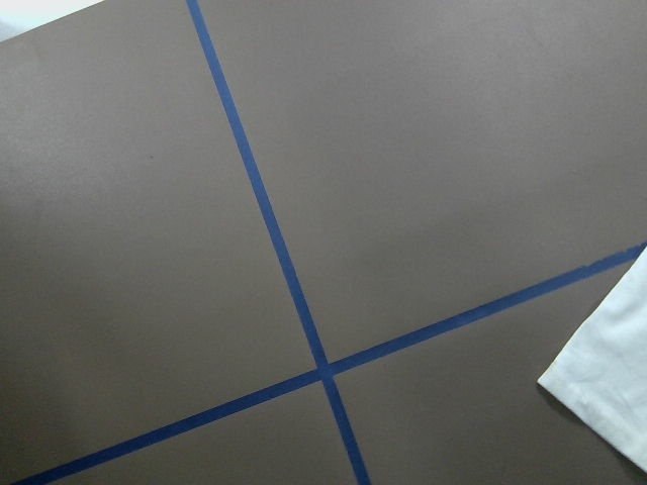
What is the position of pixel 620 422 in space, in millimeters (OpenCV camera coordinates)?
(232, 139, 366)

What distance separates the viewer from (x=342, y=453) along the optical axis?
376 millimetres

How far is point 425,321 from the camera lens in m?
0.388

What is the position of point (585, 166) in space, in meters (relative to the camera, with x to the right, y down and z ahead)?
(0.223, -0.068, 0.400)

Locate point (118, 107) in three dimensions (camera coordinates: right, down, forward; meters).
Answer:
(-0.189, -0.127, 0.433)

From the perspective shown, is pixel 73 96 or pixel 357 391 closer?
pixel 357 391

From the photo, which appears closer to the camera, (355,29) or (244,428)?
(244,428)

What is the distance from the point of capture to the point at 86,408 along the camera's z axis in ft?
1.287

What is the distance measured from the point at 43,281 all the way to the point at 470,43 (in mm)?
434

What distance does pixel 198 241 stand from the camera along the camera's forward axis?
0.409 m

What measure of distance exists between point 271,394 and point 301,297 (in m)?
0.083

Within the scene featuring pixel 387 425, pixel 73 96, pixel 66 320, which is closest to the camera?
pixel 387 425

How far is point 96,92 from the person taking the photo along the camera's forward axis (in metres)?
0.437

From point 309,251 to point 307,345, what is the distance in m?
0.079

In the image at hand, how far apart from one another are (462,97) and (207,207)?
0.245 meters

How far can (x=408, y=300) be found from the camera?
39.1 centimetres

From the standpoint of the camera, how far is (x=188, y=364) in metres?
0.393

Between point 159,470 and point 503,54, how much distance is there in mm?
463

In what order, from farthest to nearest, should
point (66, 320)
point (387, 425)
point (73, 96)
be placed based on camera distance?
point (73, 96), point (66, 320), point (387, 425)

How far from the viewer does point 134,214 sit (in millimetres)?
416

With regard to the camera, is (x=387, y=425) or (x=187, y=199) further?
(x=187, y=199)

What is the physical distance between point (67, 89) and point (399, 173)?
1.046 feet

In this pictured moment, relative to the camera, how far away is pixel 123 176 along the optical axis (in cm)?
42.2
